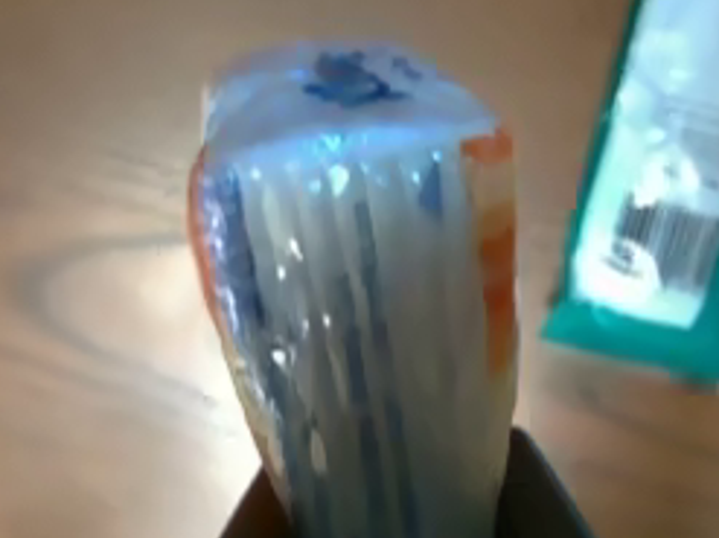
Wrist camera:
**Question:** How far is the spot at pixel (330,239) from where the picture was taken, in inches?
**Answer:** 2.8

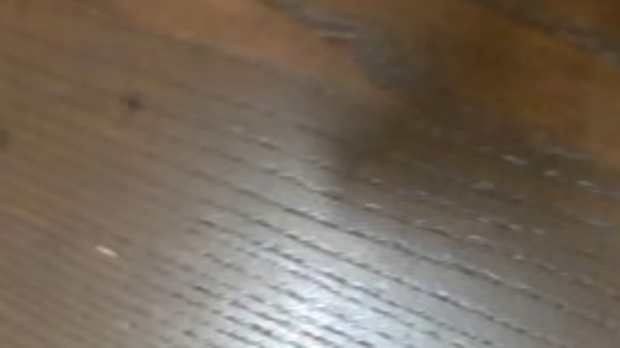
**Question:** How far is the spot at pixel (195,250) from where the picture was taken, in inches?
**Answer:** 6.4

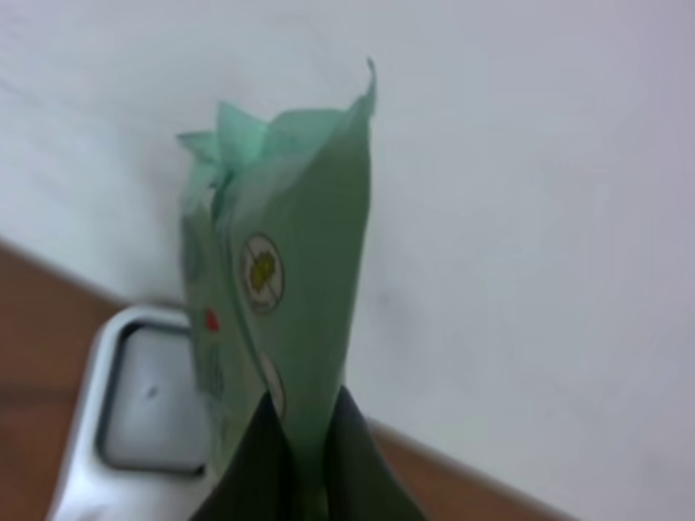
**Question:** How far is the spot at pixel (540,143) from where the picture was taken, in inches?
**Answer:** 10.7

